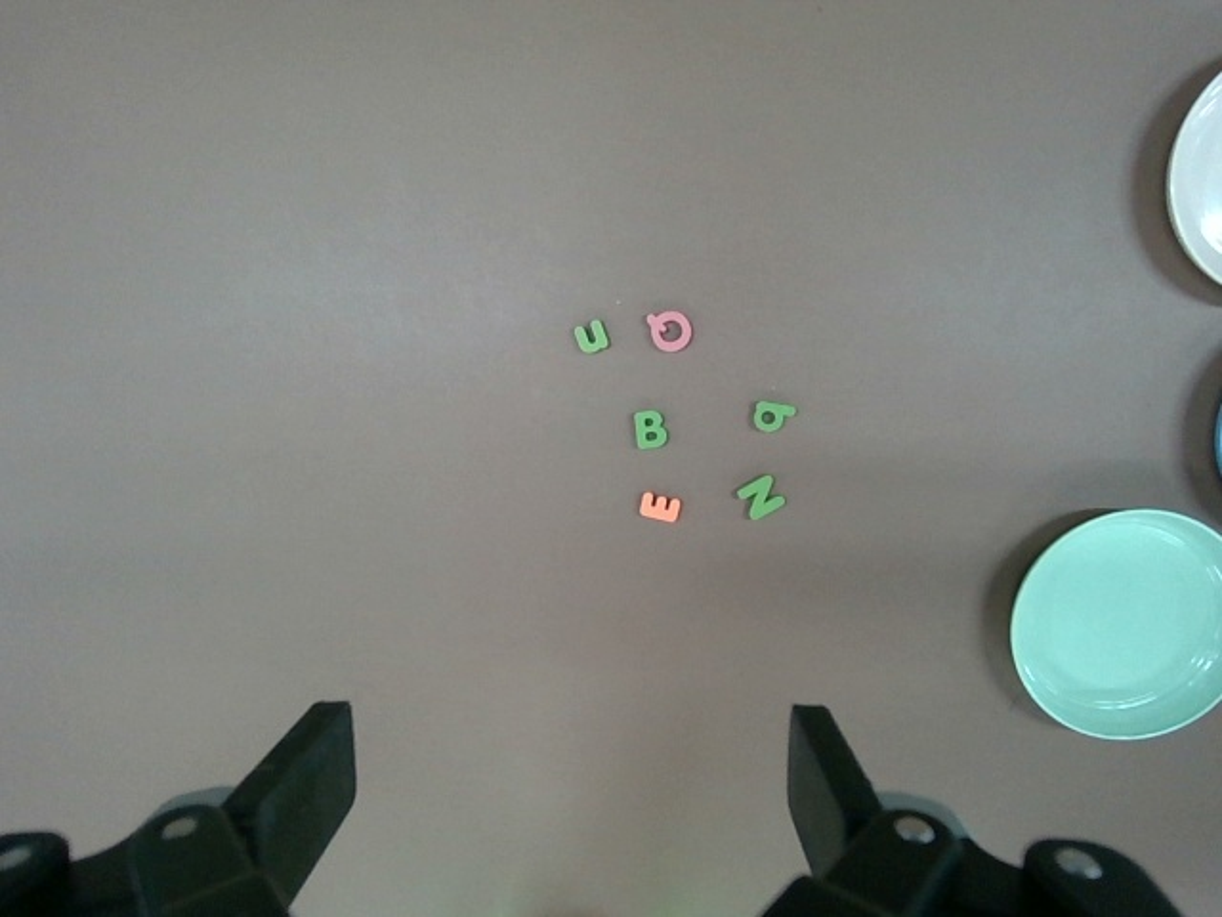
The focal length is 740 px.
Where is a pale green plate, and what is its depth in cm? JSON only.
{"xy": [1117, 606], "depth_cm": 62.8}
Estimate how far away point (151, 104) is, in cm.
60.4
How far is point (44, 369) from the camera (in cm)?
63.6
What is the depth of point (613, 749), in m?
0.665
